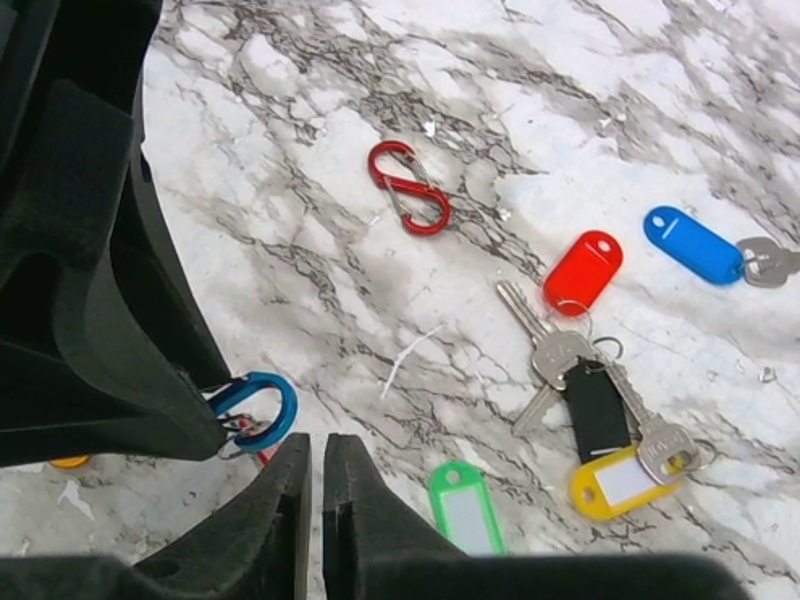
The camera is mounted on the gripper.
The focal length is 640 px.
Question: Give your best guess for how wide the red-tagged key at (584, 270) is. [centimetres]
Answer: About 2.1 cm.

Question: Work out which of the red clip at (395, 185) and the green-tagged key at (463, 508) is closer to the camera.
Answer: The green-tagged key is nearer the lens.

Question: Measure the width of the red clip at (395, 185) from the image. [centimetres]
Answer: roughly 2.1 cm

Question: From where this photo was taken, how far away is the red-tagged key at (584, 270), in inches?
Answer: 10.8 in.

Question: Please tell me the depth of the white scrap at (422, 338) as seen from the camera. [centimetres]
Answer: Roughly 26.6 cm from the viewpoint.

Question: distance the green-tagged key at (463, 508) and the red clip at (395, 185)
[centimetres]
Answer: roughly 14.2 cm

